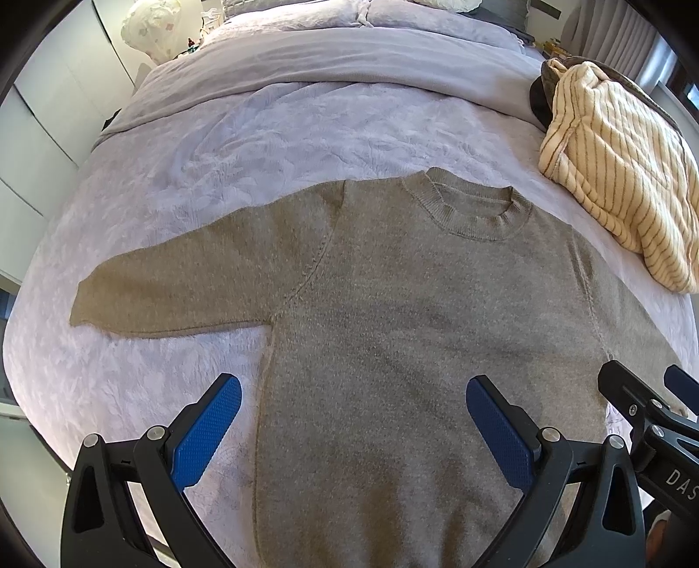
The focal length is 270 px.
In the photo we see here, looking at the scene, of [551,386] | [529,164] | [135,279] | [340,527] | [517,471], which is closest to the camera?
[517,471]

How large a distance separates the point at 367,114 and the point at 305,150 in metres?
0.136

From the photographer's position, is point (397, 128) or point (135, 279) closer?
point (135, 279)

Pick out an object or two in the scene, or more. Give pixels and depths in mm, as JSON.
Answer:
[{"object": "grey sweater", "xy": [392, 328], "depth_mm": 263}, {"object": "lavender bedspread", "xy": [174, 174], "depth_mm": 351}]

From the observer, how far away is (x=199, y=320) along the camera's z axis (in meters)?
0.273

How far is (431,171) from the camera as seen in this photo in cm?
32.1

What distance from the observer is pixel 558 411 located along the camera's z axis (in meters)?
0.214

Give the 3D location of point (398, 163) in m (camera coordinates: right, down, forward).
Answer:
(0.065, -0.185, 0.340)

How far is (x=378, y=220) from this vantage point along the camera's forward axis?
0.303 m

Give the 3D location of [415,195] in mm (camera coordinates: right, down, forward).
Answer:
(79, -126, 311)

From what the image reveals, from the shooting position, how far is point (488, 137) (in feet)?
1.177

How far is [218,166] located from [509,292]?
0.441m

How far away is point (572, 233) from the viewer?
0.286 m

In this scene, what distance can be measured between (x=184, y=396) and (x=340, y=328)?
0.190 meters

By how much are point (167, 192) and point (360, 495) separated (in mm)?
487

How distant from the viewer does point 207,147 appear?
14.57 inches

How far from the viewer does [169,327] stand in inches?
10.58

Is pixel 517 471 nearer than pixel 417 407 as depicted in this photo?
Yes
